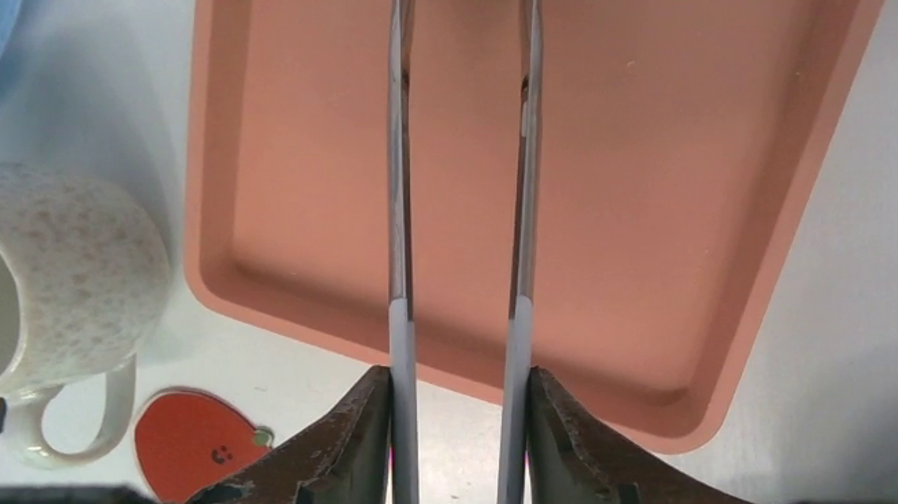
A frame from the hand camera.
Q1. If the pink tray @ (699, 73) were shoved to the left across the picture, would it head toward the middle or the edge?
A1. the middle

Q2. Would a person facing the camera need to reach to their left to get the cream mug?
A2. no

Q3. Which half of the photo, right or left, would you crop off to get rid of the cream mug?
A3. left

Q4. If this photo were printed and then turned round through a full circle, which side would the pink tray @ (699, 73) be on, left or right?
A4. right

